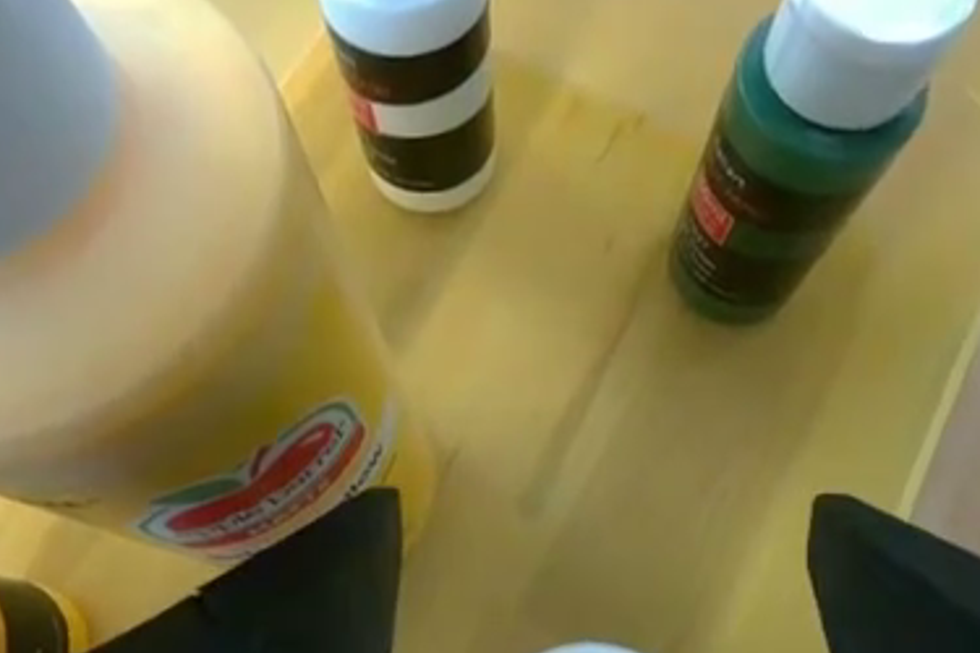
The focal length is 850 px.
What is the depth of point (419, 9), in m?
0.154
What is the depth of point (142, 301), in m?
0.067
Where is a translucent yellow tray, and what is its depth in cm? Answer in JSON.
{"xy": [646, 429], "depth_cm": 20.6}
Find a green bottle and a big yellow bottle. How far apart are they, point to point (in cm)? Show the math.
Green bottle: pixel (827, 92), depth ≈ 13.3 cm
Big yellow bottle: pixel (24, 283), depth ≈ 6.2 cm
Difference in the image plane ≈ 9.3 cm
Depth difference = 13.3 − 6.2 = 7.1 cm
Distance = √(difference in the image plane² + depth difference²) = √(9.3² + 7.1²) = 11.7 cm
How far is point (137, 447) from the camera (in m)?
0.075
